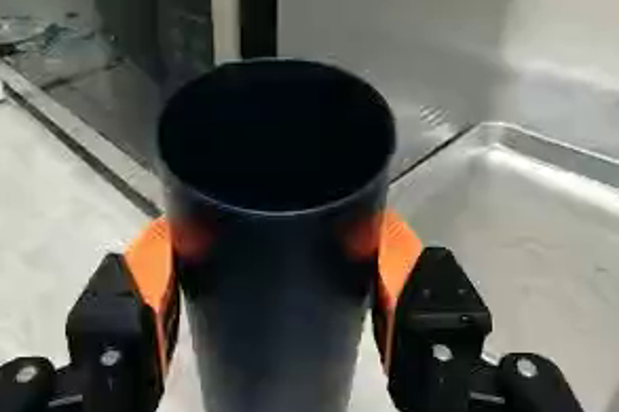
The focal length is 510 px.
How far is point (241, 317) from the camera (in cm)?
15.1
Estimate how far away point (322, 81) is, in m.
0.190
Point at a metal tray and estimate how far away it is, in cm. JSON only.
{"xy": [569, 246], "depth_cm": 44.5}
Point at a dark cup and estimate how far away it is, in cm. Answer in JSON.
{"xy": [279, 332], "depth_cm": 15.4}
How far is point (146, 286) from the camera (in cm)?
14.5
